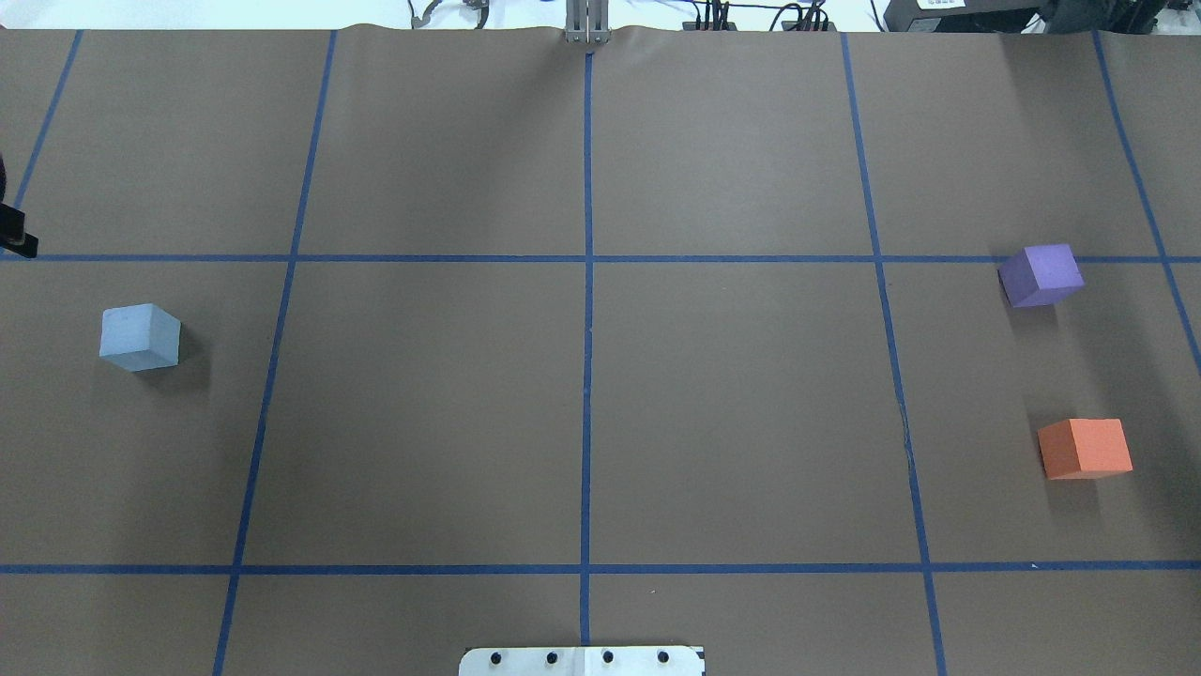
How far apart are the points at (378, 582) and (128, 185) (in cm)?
67.4
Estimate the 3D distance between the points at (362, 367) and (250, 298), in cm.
18.6
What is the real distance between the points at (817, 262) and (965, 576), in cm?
42.5
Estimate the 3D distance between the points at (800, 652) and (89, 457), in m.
0.867
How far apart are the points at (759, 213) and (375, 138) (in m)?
0.570
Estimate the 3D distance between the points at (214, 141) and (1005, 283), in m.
1.137
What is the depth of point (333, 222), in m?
0.912
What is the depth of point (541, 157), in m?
0.960
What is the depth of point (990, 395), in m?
0.837
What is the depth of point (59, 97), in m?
0.982
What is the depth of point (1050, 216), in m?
0.932
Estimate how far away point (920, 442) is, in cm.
81.7
